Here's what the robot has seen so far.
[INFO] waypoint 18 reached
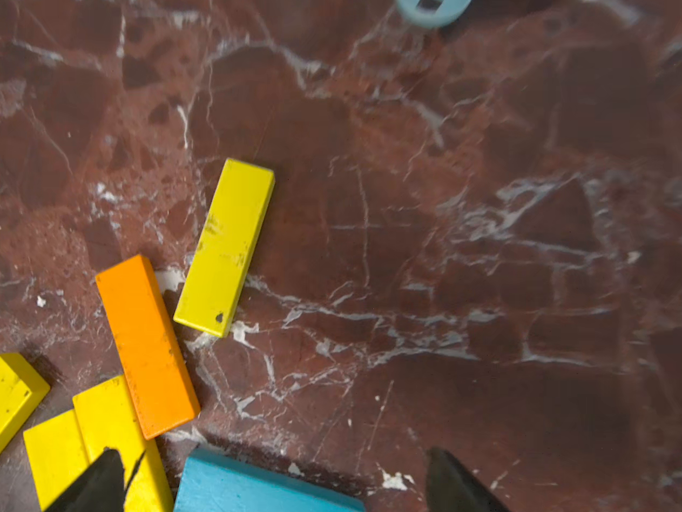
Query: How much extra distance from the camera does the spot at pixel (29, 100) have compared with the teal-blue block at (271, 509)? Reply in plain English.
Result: Roughly 3.7 centimetres farther from the camera.
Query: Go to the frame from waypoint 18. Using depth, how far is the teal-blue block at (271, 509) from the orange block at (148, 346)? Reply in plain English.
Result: approx 9.7 centimetres
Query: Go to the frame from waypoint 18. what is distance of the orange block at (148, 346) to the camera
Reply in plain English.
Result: I'd estimate 17.8 centimetres.
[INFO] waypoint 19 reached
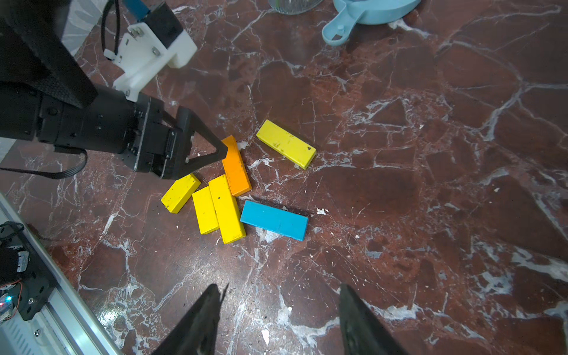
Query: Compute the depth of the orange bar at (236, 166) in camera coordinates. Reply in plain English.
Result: About 30.0 centimetres from the camera.
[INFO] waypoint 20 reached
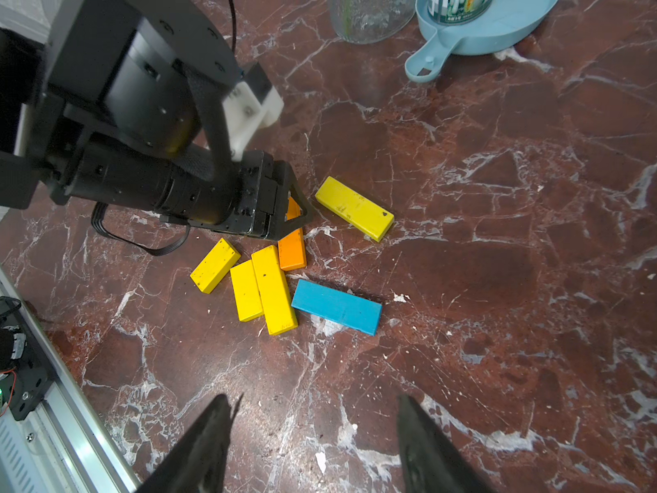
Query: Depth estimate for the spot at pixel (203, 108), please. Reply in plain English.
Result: 13.7 centimetres, roughly.
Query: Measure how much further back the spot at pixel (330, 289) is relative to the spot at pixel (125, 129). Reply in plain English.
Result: Estimated 15.1 centimetres.
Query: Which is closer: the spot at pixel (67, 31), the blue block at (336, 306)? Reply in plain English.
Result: The closer one is the spot at pixel (67, 31).
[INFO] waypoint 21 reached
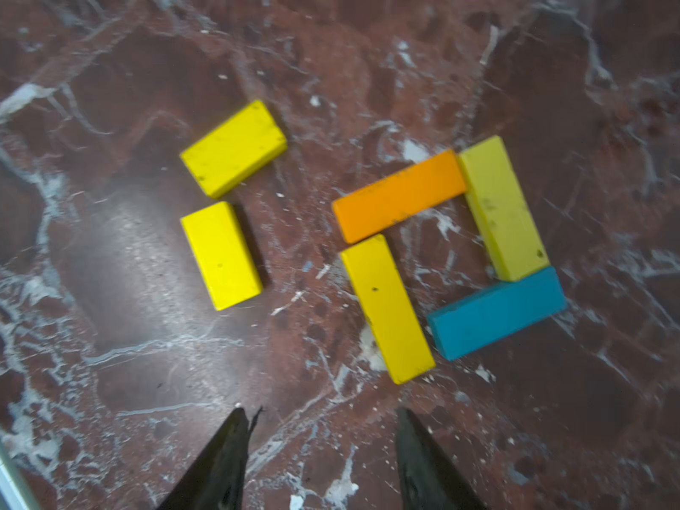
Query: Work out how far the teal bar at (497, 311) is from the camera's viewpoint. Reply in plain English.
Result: Close to 20.4 centimetres.
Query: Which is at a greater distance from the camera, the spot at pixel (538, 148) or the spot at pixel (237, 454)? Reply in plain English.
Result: That would be the spot at pixel (538, 148).
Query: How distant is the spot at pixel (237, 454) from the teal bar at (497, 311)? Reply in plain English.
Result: The distance is about 18.5 centimetres.
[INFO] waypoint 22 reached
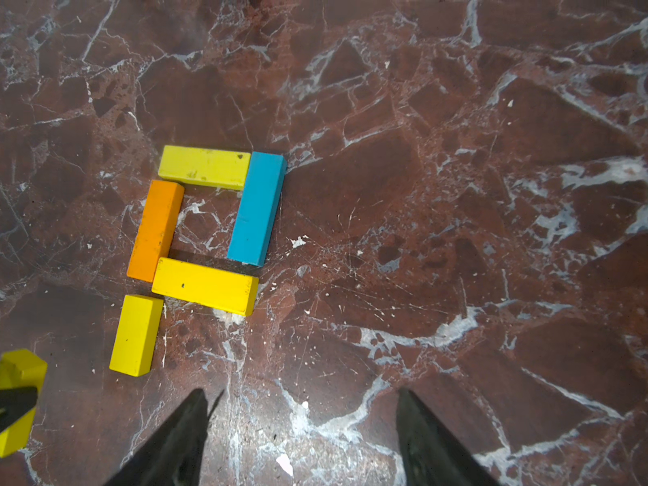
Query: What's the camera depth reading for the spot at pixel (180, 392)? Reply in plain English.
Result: Looks like 22.5 centimetres.
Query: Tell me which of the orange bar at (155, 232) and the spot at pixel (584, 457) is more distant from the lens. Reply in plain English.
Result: The orange bar at (155, 232) is further away.
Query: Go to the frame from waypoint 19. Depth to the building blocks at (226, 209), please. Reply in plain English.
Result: Estimated at 28.7 centimetres.
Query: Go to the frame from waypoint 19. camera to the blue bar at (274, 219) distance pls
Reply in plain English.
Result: About 26.7 centimetres.
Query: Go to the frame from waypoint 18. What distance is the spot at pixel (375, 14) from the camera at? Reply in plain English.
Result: 24.0 centimetres or so.
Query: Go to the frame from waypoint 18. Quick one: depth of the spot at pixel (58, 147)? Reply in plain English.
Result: I'd say 20.5 centimetres.
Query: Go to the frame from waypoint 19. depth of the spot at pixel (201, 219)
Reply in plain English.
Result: Estimated at 29.3 centimetres.
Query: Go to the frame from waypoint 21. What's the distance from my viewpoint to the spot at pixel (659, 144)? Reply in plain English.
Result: The camera is 23.3 centimetres from the spot at pixel (659, 144).
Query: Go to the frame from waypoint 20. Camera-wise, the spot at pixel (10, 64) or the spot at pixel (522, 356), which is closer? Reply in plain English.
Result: Looks like the spot at pixel (10, 64).
